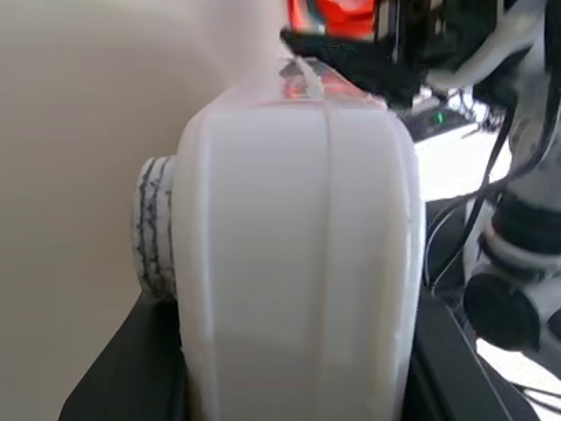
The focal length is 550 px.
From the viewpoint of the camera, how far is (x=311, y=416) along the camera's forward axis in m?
0.060

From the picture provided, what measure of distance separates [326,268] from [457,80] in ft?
0.739

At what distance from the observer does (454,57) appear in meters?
0.251

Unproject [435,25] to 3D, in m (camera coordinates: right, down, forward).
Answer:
(0.066, -0.079, 0.243)

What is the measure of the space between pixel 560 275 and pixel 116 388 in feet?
1.285

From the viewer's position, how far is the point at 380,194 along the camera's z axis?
0.059m

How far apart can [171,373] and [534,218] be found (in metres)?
0.354

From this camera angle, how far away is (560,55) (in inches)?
9.45

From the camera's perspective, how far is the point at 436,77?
263 millimetres

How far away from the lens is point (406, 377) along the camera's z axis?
6.2cm

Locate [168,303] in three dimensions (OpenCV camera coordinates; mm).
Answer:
(-15, 13, 73)

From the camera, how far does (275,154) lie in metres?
0.060

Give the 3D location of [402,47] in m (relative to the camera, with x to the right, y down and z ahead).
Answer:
(0.056, -0.075, 0.261)

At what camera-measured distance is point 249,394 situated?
60 mm

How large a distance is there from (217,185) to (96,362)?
0.026 meters

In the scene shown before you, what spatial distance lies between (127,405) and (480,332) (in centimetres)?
41.2

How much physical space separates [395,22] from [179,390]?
244 mm

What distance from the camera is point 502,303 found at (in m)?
0.401
